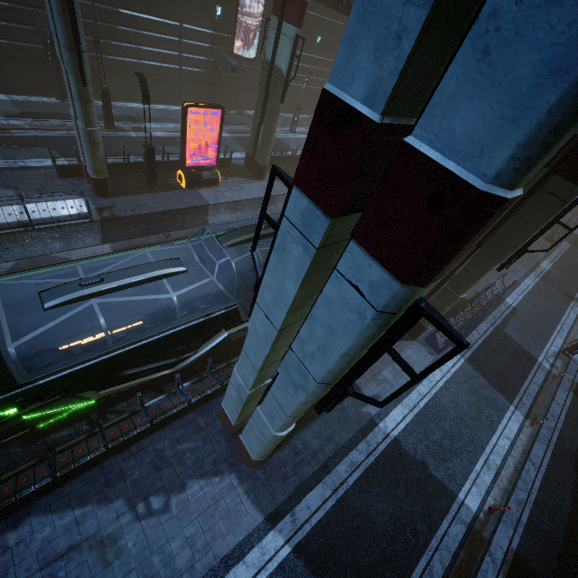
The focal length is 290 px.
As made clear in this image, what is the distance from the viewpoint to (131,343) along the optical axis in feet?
25.3

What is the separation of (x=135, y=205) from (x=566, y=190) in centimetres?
1899

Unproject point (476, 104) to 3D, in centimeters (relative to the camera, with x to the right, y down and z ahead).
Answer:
(138, -136, 212)

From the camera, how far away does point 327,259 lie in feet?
14.2

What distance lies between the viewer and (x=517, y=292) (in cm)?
2222

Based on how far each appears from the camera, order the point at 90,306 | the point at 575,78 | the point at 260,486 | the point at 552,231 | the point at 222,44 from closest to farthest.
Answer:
the point at 575,78 → the point at 90,306 → the point at 260,486 → the point at 222,44 → the point at 552,231

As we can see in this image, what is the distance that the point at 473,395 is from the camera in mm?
14258

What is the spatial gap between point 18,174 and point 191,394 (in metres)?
15.5

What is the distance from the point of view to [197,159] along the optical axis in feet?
65.7

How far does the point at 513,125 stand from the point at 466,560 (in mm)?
13287

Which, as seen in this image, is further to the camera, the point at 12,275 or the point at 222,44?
the point at 222,44

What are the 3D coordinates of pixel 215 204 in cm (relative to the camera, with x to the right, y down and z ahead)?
(-474, -544, 1861)

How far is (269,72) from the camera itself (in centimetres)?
1766

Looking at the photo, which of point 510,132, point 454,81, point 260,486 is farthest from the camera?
point 260,486

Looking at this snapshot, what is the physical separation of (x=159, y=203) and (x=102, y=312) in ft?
33.4

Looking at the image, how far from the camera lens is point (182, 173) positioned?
58.9 ft

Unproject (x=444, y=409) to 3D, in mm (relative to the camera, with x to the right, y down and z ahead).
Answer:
(7122, 5511, 13211)

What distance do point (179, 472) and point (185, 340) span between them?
4.04 meters

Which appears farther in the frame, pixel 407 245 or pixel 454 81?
pixel 407 245

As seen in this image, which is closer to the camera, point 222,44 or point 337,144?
point 337,144

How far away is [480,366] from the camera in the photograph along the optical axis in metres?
15.7

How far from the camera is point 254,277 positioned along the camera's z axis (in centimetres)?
1070

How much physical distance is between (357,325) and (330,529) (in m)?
8.83
